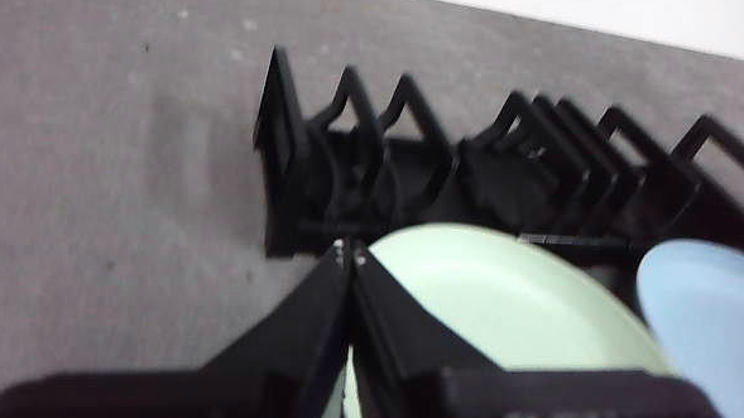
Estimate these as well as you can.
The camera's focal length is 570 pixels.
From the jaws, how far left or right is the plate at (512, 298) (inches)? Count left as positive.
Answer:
-4.1
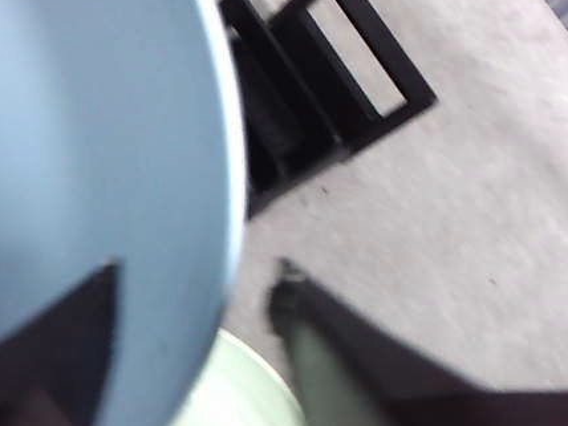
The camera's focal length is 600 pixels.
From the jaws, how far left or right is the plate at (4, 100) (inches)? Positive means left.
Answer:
2.2
